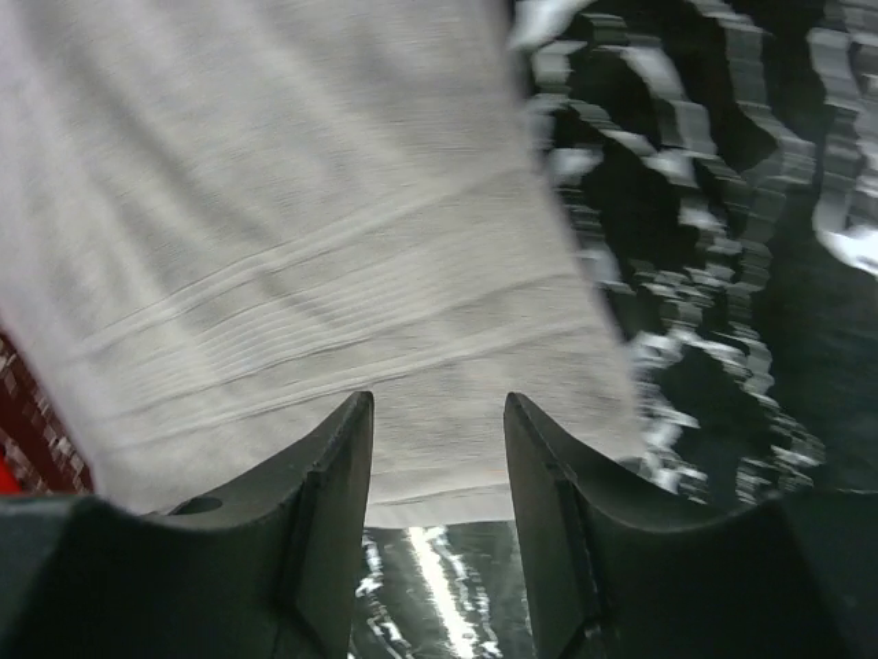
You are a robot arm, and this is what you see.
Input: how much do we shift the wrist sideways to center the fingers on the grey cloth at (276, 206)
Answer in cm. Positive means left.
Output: 7
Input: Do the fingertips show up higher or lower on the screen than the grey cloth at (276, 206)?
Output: lower
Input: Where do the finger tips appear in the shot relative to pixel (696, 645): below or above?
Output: above
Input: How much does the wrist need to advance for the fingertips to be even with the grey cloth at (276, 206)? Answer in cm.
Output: 12
